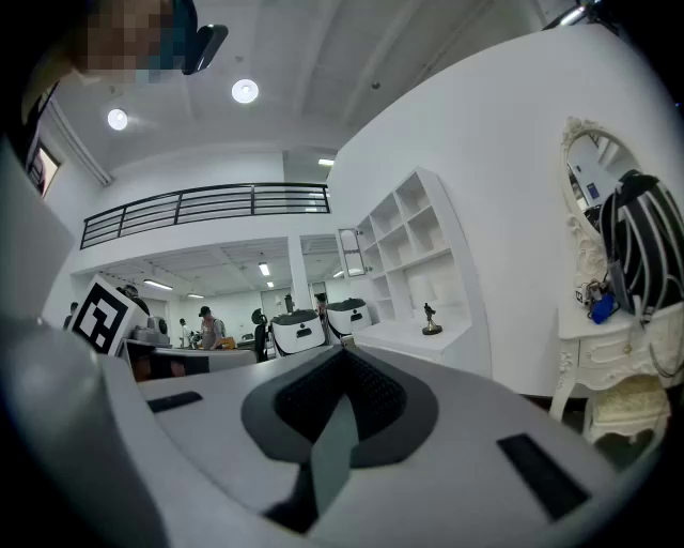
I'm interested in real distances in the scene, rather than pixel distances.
distance from the spot at x=491, y=219 to the spot at x=371, y=137: 1.77 m
depth at the spot at x=491, y=219: 0.82 m
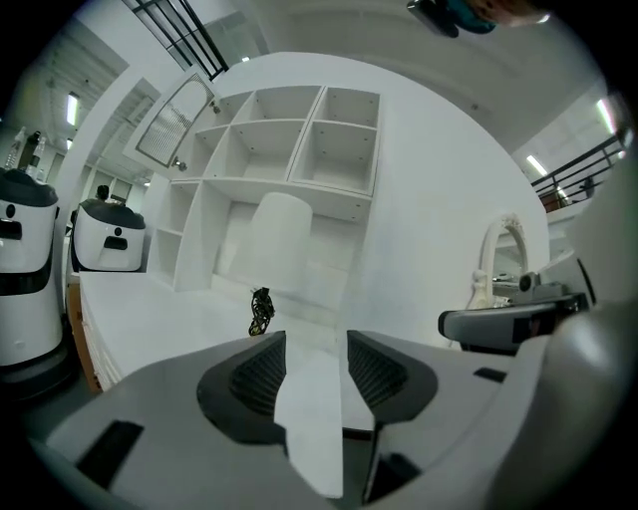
distance from the table lamp @ x=277, y=239 to the spot at x=366, y=255: 0.30 m
depth at the table lamp @ x=277, y=239: 0.25 m
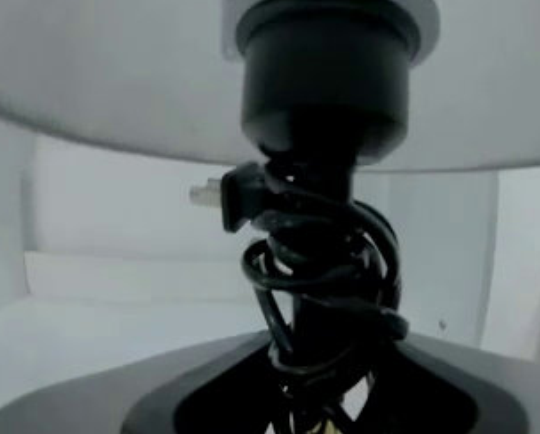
distance from the spot at x=118, y=187 to the spot at x=345, y=84: 0.49 m
depth at the black socket @ x=327, y=86: 0.07 m
